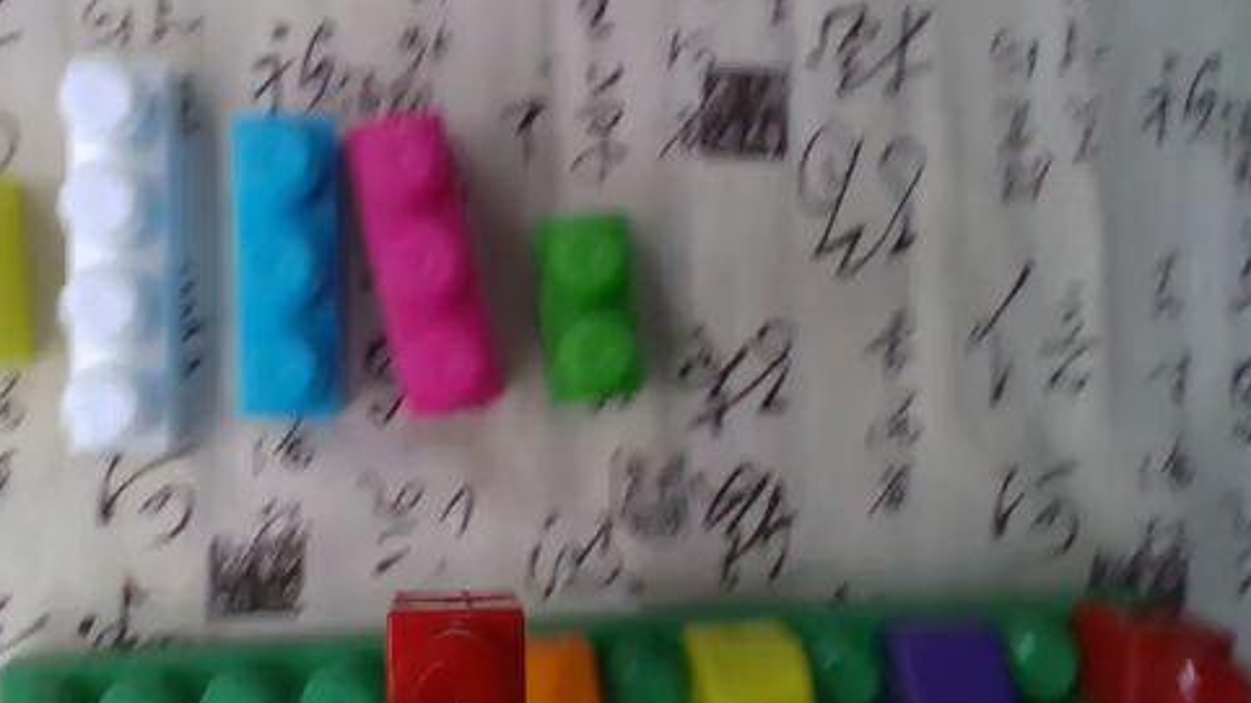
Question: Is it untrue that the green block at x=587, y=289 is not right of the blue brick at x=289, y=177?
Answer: Yes.

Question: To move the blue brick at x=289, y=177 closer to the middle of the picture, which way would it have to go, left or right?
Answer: Right.

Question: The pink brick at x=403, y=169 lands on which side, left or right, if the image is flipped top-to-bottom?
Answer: Left.

